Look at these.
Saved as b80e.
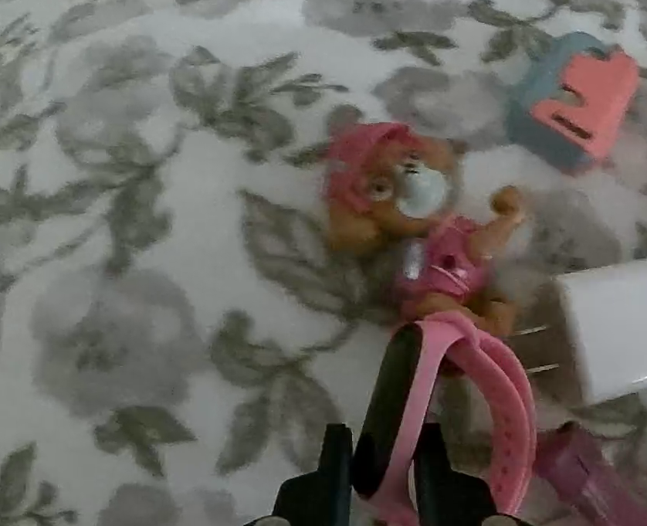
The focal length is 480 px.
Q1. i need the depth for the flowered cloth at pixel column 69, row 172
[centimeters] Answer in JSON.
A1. {"answer_cm": 18.6}

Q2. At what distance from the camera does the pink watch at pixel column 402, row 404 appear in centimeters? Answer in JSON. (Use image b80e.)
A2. {"answer_cm": 10.4}

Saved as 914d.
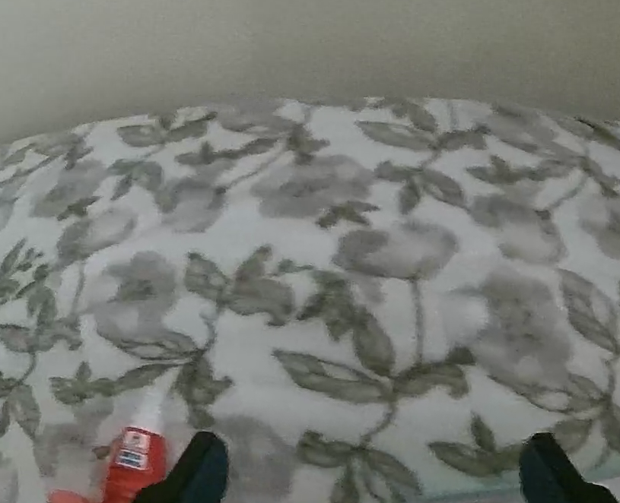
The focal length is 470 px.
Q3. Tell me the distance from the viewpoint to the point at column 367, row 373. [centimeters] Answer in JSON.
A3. {"answer_cm": 21.5}

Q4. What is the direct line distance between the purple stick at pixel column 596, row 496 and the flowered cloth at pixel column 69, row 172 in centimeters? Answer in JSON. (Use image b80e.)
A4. {"answer_cm": 23.1}

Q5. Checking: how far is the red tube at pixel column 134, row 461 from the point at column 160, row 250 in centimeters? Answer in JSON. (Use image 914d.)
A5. {"answer_cm": 13.8}

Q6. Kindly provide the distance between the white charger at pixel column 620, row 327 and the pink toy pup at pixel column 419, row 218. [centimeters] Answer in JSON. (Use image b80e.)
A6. {"answer_cm": 6.9}

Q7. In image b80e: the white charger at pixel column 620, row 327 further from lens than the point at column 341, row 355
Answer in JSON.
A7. {"answer": false}

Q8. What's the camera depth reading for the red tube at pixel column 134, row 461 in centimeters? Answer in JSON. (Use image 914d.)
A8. {"answer_cm": 18.8}

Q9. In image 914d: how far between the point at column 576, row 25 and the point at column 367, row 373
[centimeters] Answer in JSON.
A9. {"answer_cm": 33.1}

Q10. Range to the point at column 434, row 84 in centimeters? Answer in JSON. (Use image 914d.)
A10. {"answer_cm": 38.3}

